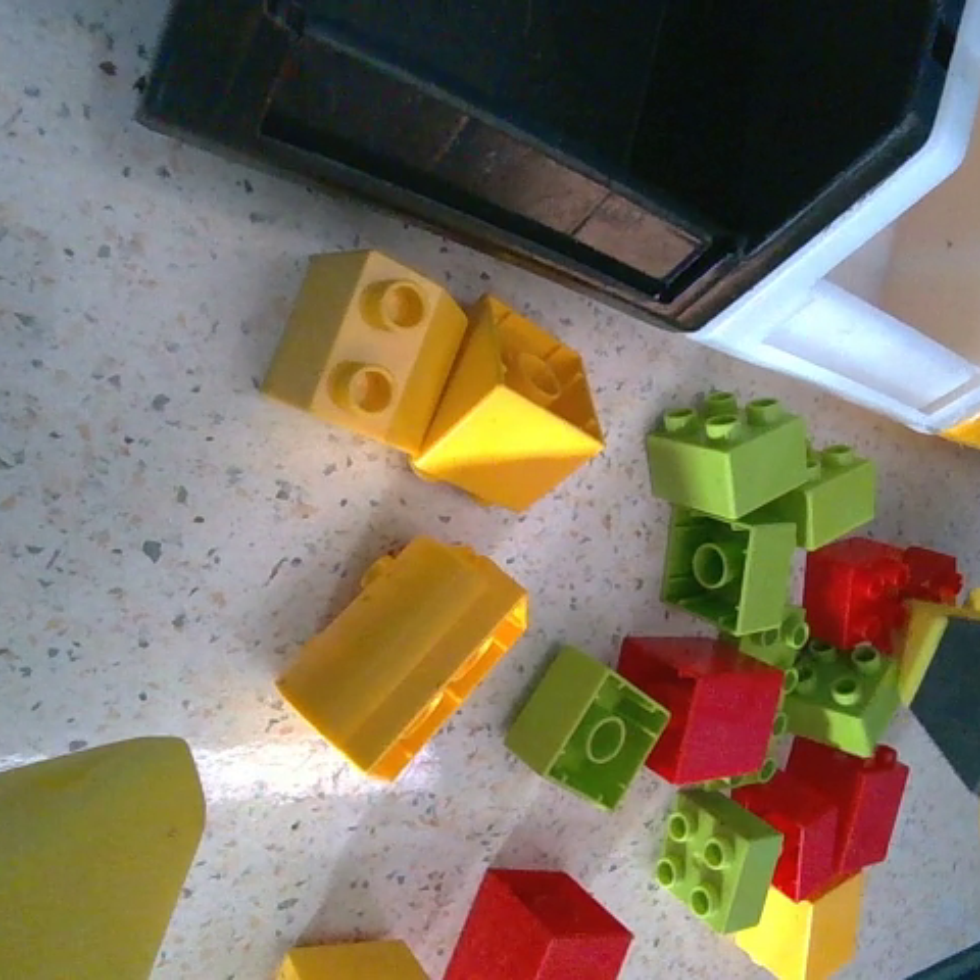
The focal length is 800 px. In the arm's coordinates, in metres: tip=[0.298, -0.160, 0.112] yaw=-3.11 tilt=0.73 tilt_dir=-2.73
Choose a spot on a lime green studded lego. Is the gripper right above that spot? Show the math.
Lime green studded lego: at (584, 729)
Going straight down, the gripper lands at: (287, 567)
Offset right in the picture ~ 0.066 m
Offset up in the picture ~ -0.052 m
Picture right, in the arm's axes = (cos(yaw), sin(yaw)) = (cos(-3.11), sin(-3.11)) = (-1.000, -0.032)
Picture up, in the arm's axes = (-sin(yaw), cos(yaw)) = (0.032, -1.000)
Move = offset right * picture right + offset up * picture up = 0.066 * (-1.000, -0.032) + (-0.052) * (0.032, -1.000) = (-0.068, 0.050) m
Target = tip + move = (0.298, -0.160) + (-0.068, 0.050) = (0.230, -0.110) m
Length of the move = sqrt((-0.068)**2 + 0.050**2) = 0.084 m
Lined up (within 0.02 m)? 0.084 >= 0.02, so no
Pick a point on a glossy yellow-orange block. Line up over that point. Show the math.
Glossy yellow-orange block: at (439, 613)
Going straight down, the gripper lands at: (287, 567)
Offset right in the picture ~ 0.021 m
Offset up in the picture ~ -0.006 m
Picture right, in the arm's axes = (cos(yaw), sin(yaw)) = (cos(-3.11), sin(-3.11)) = (-1.000, -0.032)
Picture up, in the arm's axes = (-sin(yaw), cos(yaw)) = (0.032, -1.000)
Move = offset right * picture right + offset up * picture up = 0.021 * (-1.000, -0.032) + (-0.006) * (0.032, -1.000) = (-0.021, 0.005) m
Target = tip + move = (0.298, -0.160) + (-0.021, 0.005) = (0.277, -0.155) m
Length of the move = sqrt((-0.021)**2 + 0.005**2) = 0.022 m
Already lined up (within 0.02 m)? 0.022 >= 0.02, so no
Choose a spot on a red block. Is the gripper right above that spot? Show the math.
Red block: at (533, 927)
Going straight down, the gripper lands at: (287, 567)
Offset right in the picture ~ 0.047 m
Offset up in the picture ~ -0.102 m
Picture right, in the arm's axes = (cos(yaw), sin(yaw)) = (cos(-3.11), sin(-3.11)) = (-1.000, -0.032)
Picture up, in the arm's axes = (-sin(yaw), cos(yaw)) = (0.032, -1.000)
Move = offset right * picture right + offset up * picture up = 0.047 * (-1.000, -0.032) + (-0.102) * (0.032, -1.000) = (-0.050, 0.100) m
Target = tip + move = (0.298, -0.160) + (-0.050, 0.100) = (0.248, -0.060) m
Length of the move = sqrt((-0.050)**2 + 0.100**2) = 0.112 m
Lined up (within 0.02 m)? 0.112 >= 0.02, so no
